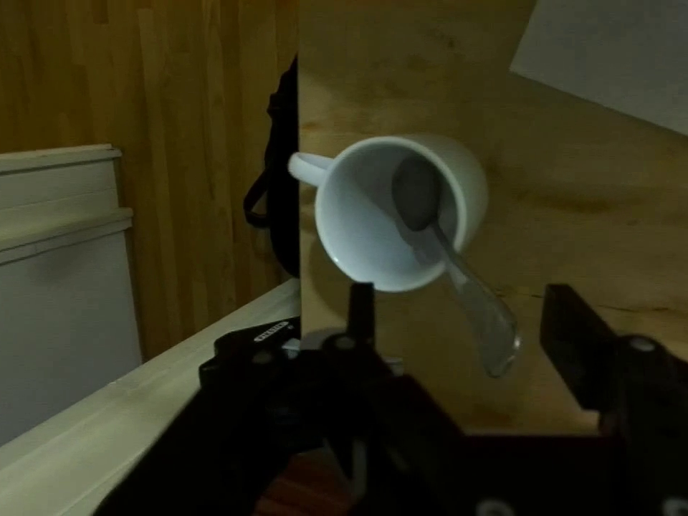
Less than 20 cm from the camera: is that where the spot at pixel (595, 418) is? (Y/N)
N
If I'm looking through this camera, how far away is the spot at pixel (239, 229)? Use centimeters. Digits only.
154.7
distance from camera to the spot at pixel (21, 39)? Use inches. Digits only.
67.4
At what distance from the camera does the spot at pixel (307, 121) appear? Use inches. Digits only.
15.0
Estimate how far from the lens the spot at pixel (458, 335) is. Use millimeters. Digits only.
376
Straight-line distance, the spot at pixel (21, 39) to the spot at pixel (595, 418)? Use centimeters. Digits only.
198.2
